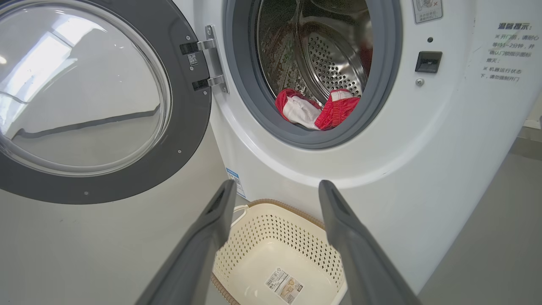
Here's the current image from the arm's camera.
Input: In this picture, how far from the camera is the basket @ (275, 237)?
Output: 0.572 metres
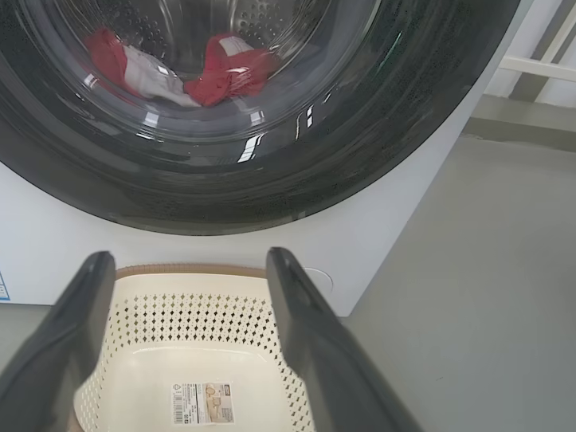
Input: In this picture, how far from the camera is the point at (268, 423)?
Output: 0.485 metres
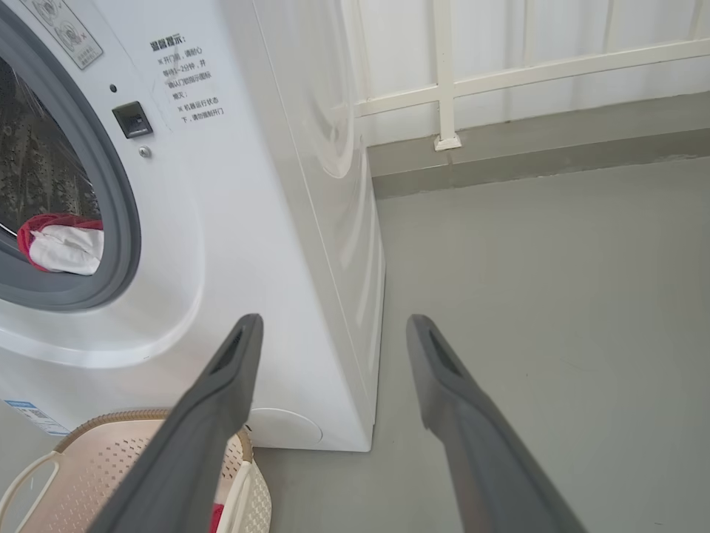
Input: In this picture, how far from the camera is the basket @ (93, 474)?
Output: 0.433 metres
